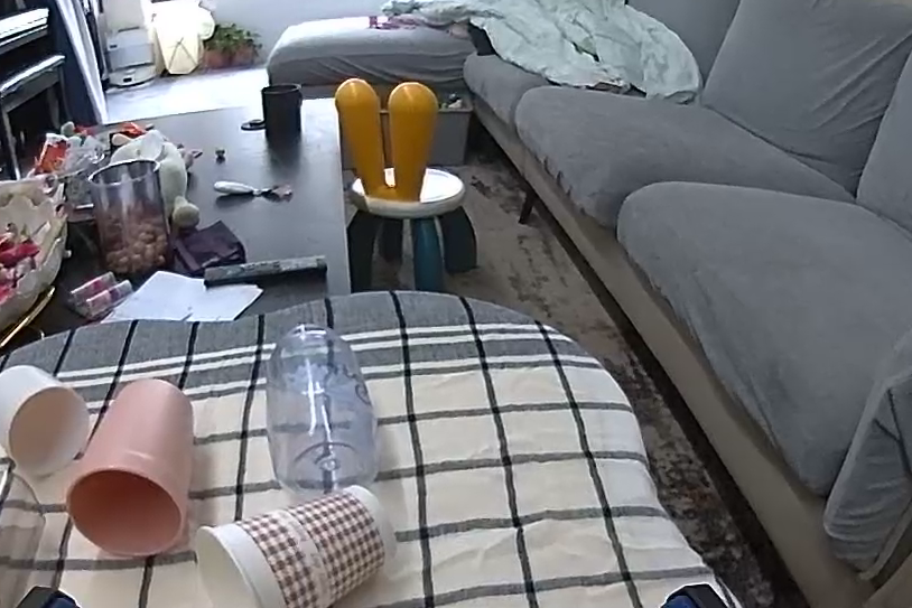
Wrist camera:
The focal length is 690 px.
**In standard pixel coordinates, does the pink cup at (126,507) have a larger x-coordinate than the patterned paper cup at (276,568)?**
no

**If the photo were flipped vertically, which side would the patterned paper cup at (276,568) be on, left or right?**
left

